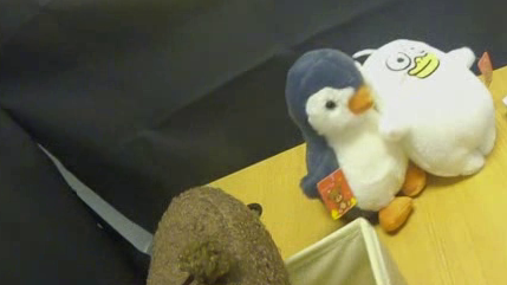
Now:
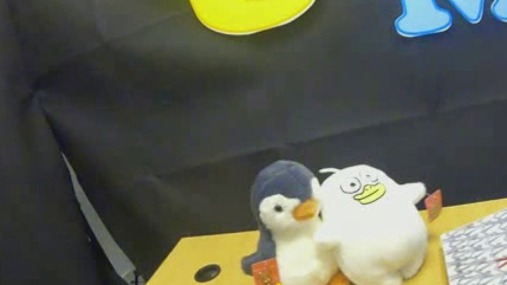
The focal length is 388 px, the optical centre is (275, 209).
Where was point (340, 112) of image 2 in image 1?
[335, 5]
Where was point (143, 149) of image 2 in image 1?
[125, 106]
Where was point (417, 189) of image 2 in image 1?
[465, 54]
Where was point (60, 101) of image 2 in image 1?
[15, 86]
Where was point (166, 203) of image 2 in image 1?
[169, 156]
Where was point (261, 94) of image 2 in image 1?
[239, 6]
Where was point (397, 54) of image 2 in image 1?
out of view
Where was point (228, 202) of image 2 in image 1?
[239, 133]
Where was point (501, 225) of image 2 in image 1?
out of view
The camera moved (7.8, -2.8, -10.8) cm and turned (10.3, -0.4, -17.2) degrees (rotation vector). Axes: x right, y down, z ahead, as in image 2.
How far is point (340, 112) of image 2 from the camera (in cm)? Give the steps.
Same point in image 1: (335, 5)
Lens distortion: too large to triangulate
Estimated depth: about 76.2 cm
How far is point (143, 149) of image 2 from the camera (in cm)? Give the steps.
Same point in image 1: (125, 106)
Lens distortion: too large to triangulate
Estimated depth: about 90.4 cm
